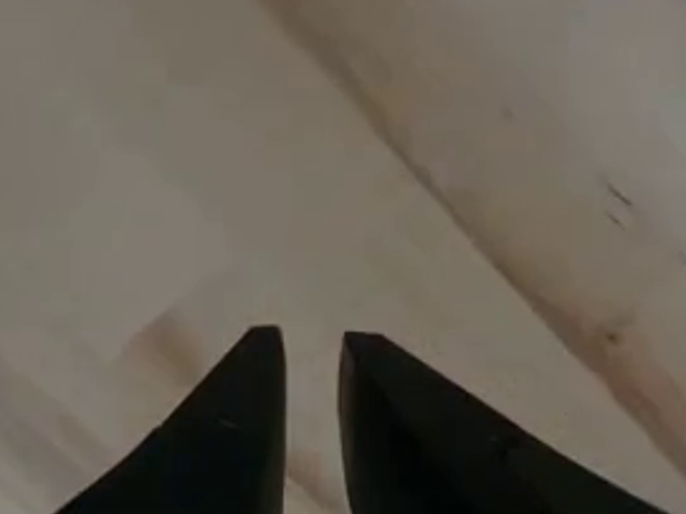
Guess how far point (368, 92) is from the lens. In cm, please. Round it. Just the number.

18

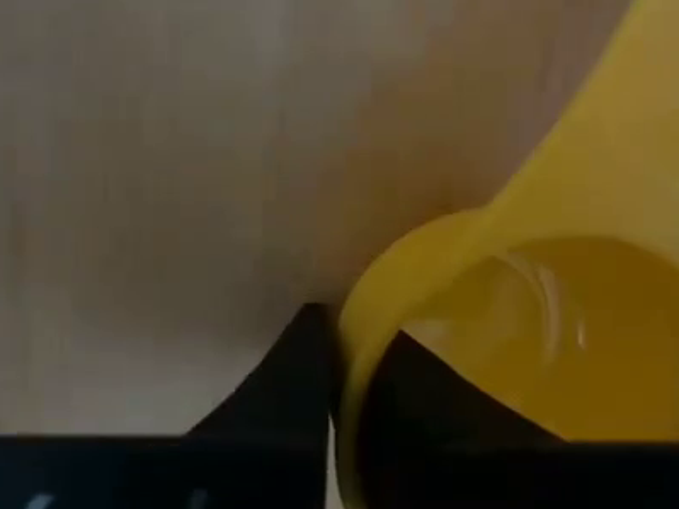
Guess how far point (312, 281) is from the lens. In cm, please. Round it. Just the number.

11

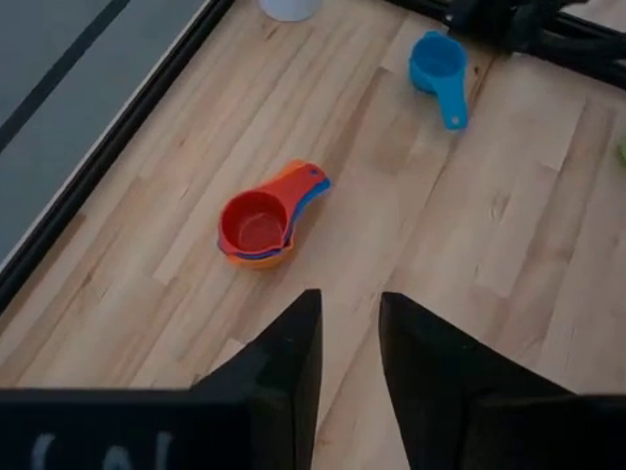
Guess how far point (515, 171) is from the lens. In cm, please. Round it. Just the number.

54

